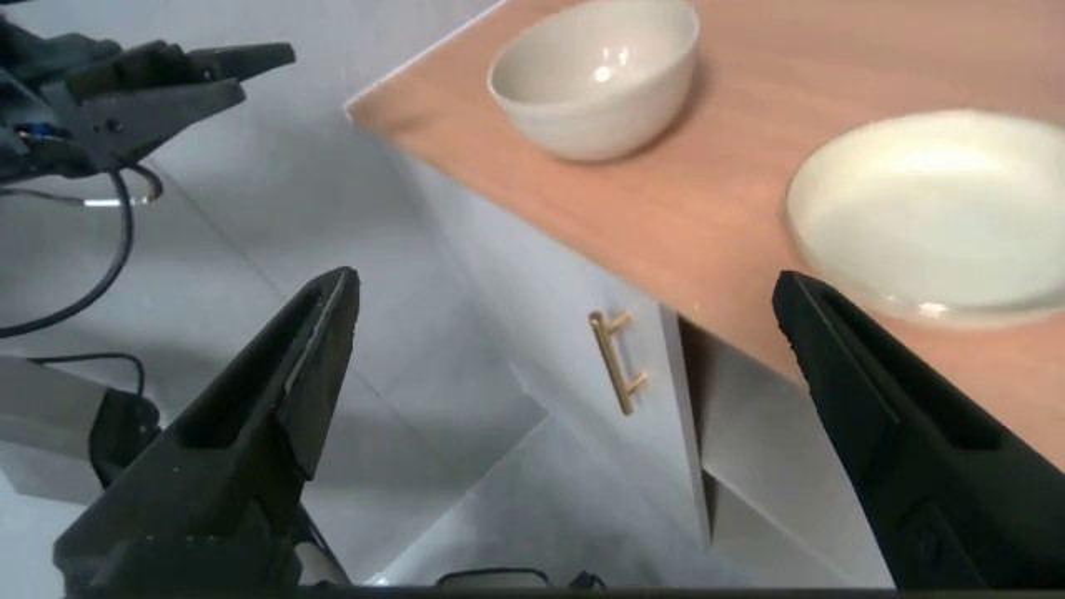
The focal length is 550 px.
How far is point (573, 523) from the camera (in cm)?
101.0
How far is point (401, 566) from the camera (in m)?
1.081
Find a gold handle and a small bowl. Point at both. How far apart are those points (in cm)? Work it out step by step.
Gold handle: at (604, 330), depth ≈ 40.6 cm
Small bowl: at (589, 75), depth ≈ 44.3 cm
Difference in the image plane ≈ 20.6 cm
Depth difference = 44.3 − 40.6 = 3.7 cm
Straight-line distance = √(difference in the image plane² + depth difference²) = √(20.6² + 3.7²) = 20.9 cm
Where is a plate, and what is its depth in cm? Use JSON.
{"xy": [926, 197], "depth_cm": 30.3}
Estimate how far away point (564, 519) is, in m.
1.019
